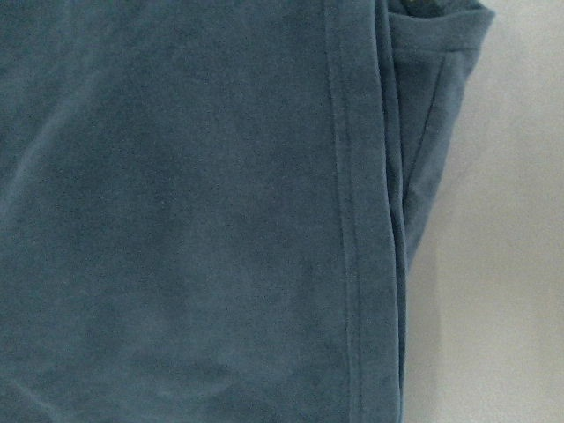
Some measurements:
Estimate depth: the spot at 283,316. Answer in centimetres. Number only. 19
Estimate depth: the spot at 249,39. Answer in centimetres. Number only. 18
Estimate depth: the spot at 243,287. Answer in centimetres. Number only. 19
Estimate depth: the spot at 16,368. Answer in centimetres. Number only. 20
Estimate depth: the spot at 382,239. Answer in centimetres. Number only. 18
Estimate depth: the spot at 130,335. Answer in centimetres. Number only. 19
